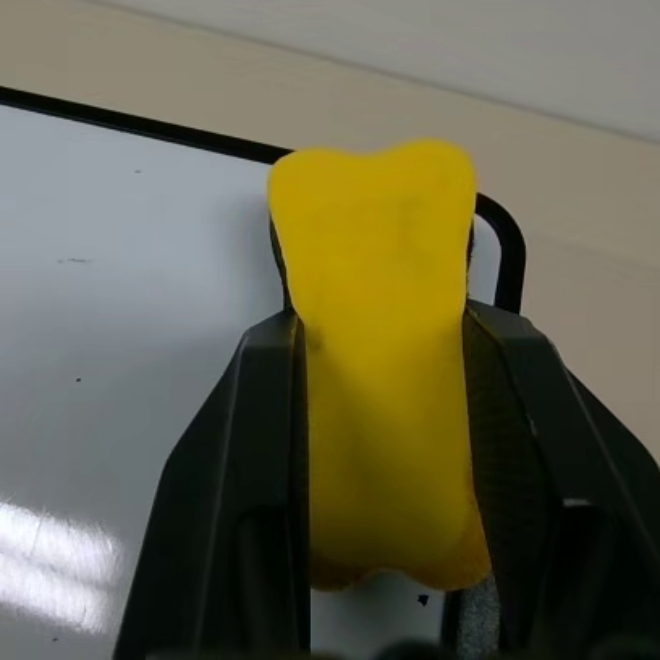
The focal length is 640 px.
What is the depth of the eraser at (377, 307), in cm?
10.3
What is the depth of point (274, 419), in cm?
6.9
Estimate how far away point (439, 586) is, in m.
0.088
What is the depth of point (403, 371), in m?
0.094
